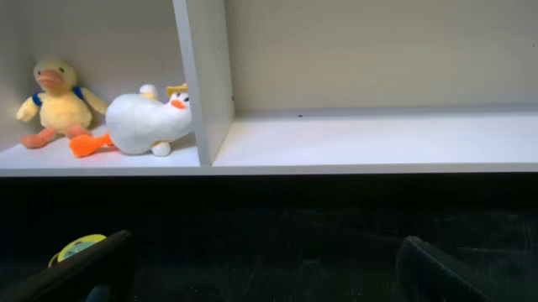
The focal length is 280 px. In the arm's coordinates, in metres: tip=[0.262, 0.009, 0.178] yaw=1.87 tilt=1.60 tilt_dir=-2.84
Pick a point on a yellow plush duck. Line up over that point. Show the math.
Yellow plush duck: pixel (64, 112)
Going straight down, the gripper lands: below the image
Offset right in the image ≈ -0.306 m
Offset up in the image ≈ 0.303 m
Image right, in the arm's axes = (cos(yaw), sin(yaw)) = (cos(1.87), sin(1.87)) = (-0.295, 0.956)
Image up, in the arm's axes = (-sin(yaw), cos(yaw)) = (-0.956, -0.295)
Move = offset right · image right + offset up · image up = -0.306 · (-0.295, 0.956) + 0.303 · (-0.956, -0.295) = (-0.199, -0.382) m
New position = tip + move = (0.262, 0.009) + (-0.199, -0.382) = (0.063, -0.373) m
Length of the move = √((-0.199)² + (-0.382)²) = 0.431 m
Lined up before the move (within 0.02 m)? 0.431 ≥ 0.02, so no
